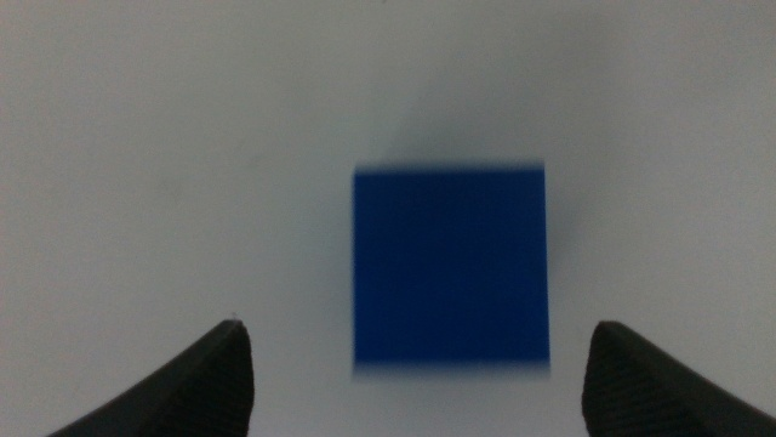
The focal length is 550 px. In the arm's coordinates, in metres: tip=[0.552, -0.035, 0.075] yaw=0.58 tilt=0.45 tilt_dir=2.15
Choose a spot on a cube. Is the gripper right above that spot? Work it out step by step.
Cube: at (451, 267)
Going straight down, the gripper lands at: (410, 357)
Error right in the image ≈ 0.010 m
Error up in the image ≈ 0.022 m
Image right, in the arm's axes = (cos(yaw), sin(yaw)) = (cos(0.58), sin(0.58)) = (0.836, 0.548)
Image up, in the arm's axes = (-sin(yaw), cos(yaw)) = (-0.548, 0.836)
Move = error right · image right + error up · image up = 0.010 · (0.836, 0.548) + 0.022 · (-0.548, 0.836) = (-0.004, 0.024) m
Goal = tip + move = (0.552, -0.035) + (-0.004, 0.024) = (0.548, -0.011) m
Distance to move = √((-0.004)² + 0.024²) = 0.024 m
Lined up (within 0.02 m)? 0.024 ≥ 0.02, so no
